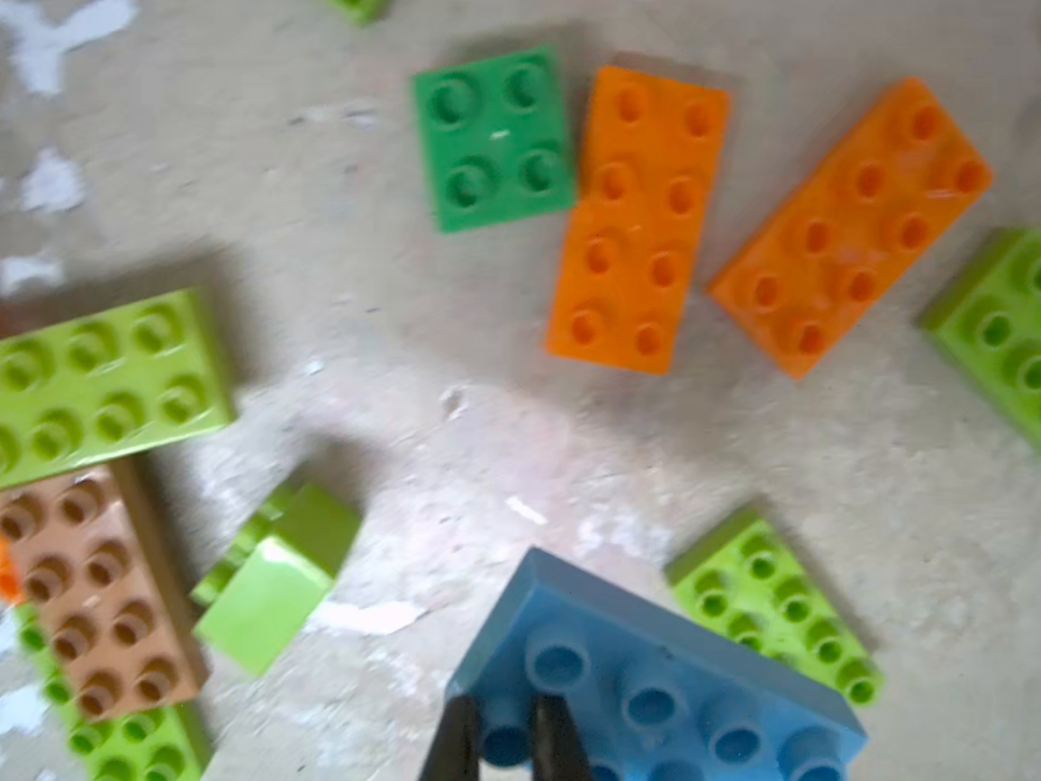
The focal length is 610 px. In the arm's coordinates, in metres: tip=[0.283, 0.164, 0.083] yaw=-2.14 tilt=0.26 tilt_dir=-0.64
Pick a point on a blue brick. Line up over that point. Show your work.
Blue brick: pixel (668, 716)
Where the gripper would land: (497, 514)
Gap right in the image ≈ 0.026 m
Gap up in the image ≈ 0.005 m (measured parallel to the ground, though from here the point appears below the landing spot)
Image right, in the arm's axes = (cos(yaw), sin(yaw)) = (cos(-2.14), sin(-2.14)) = (-0.539, -0.842)
Image up, in the arm's axes = (-sin(yaw), cos(yaw)) = (0.842, -0.539)
Move = gap right × image right + gap up × image up = 0.026 × (-0.539, -0.842) + 0.005 × (0.842, -0.539) = (-0.010, -0.025) m
Target = tip + move = (0.283, 0.164) + (-0.010, -0.025) = (0.273, 0.139) m
Length of the move = √((-0.010)² + (-0.025)²) = 0.027 m
Already lined up (within 0.02 m)? 0.027 ≥ 0.02, so no
